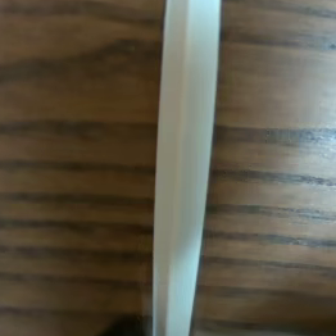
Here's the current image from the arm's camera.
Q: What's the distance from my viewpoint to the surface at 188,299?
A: 9.5 cm
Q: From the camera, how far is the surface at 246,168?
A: 9.0 cm
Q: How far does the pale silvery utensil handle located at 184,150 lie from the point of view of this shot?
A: 9.1 cm
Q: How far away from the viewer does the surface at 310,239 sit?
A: 9.0 cm
